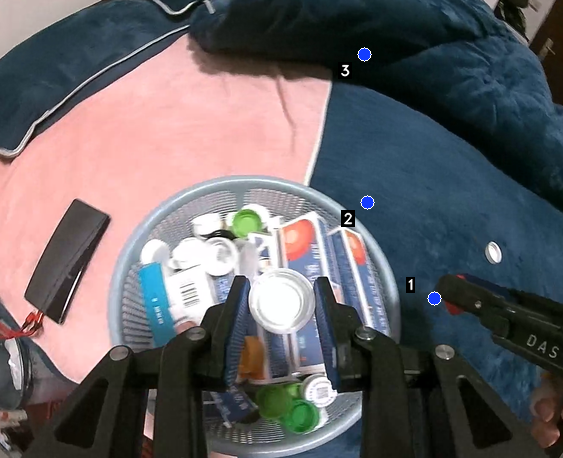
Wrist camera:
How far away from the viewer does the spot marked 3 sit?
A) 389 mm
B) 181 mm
A) 389 mm

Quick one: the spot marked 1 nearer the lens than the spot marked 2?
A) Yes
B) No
A) Yes

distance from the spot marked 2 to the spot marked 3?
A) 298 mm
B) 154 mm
A) 298 mm

